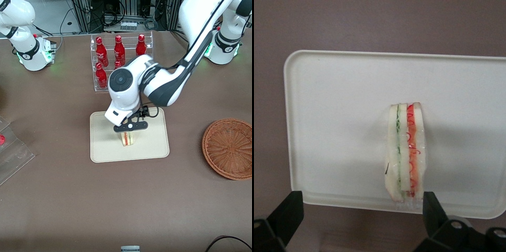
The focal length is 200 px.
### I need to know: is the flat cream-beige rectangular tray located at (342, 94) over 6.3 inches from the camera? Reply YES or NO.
YES

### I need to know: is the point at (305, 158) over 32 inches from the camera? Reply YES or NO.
NO

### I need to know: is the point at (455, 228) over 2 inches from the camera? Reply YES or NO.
YES

